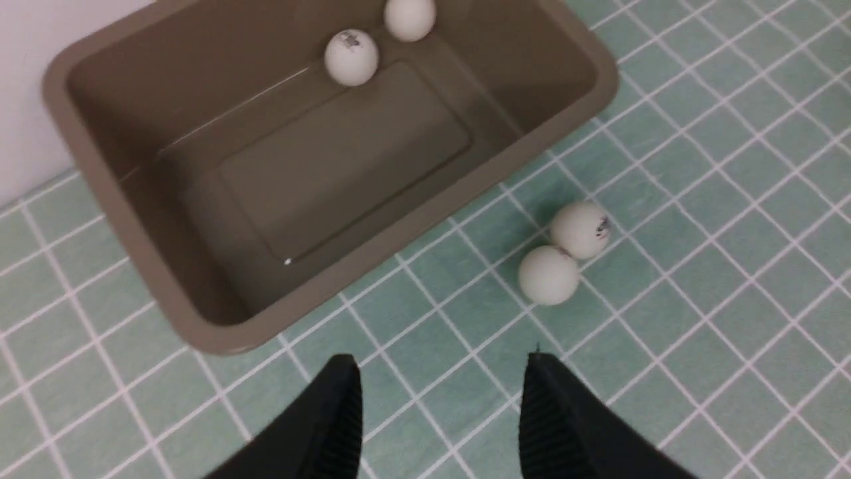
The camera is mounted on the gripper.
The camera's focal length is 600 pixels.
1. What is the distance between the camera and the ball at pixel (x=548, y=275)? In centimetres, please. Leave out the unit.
37.9
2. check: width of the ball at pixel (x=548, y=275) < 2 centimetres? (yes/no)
No
